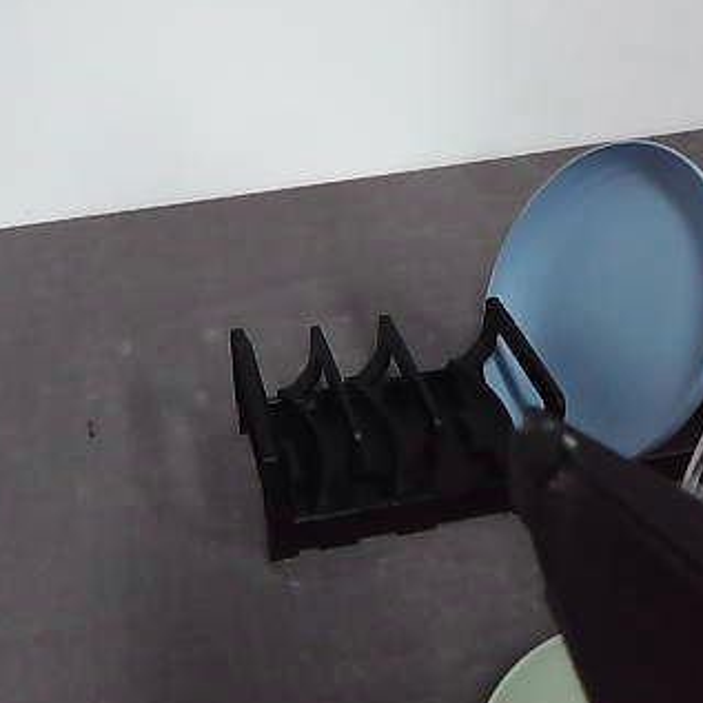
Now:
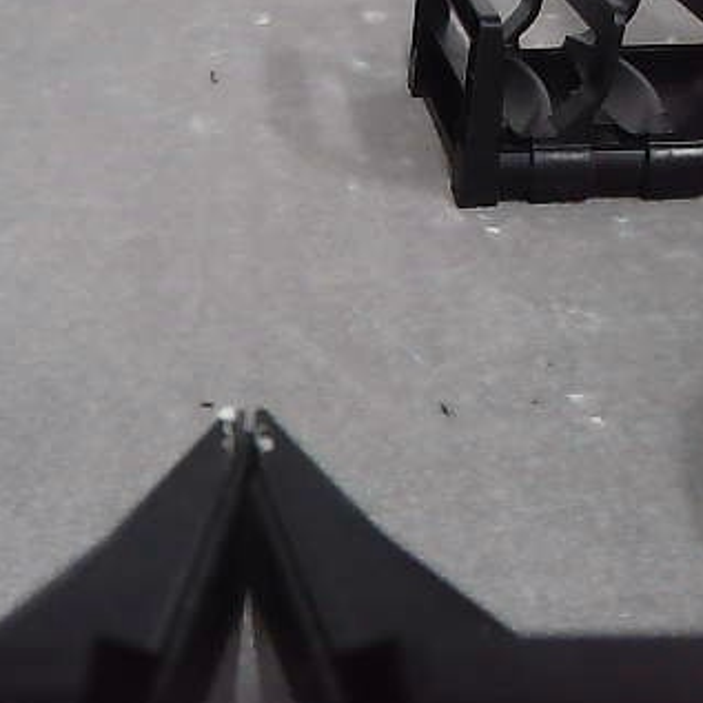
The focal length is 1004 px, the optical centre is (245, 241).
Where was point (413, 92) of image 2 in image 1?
[240, 430]
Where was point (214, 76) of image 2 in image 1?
[91, 427]
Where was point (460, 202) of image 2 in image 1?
[273, 557]
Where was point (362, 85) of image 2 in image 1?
[203, 424]
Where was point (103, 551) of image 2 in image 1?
on the gripper
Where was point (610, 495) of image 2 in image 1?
out of view
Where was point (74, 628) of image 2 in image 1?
on the gripper
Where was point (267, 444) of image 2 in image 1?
on the gripper
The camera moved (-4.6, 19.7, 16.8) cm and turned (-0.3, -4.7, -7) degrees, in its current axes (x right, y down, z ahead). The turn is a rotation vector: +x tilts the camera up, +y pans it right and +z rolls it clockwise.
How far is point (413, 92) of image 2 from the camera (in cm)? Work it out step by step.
In image 1: (240, 430)
Lens distortion: small
Without the rotation = (240, 430) rotated by (0.3, 4.7, 7) degrees = (300, 428)
Shift in y = 428 − 92 = 336 px
Pixels from centre = 428 − 241 = 187 px
Depth = (focal length × move down − pixels from centre × move ahead) / shift = (1004 × 19.7 − 187 × 16.8) / 336 = (19778.8 − 3141.6) / 336 = 16637.2 / 336 = 49.5 cm
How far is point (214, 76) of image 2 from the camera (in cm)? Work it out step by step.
In image 1: (91, 427)
Lens distortion: small
Without the rotation = (91, 427) rotated by (0.3, 4.7, 7) degrees = (153, 405)
Shift in y = 405 − 76 = 329 px
Pixels from centre = 405 − 241 = 164 px
Depth = (focal length × move down − pixels from centre × move ahead) / shift = (1004 × 19.7 − 164 × 16.8) / 329 = (19778.8 − 2755.2) / 329 = 17023.6 / 329 = 51.7 cm
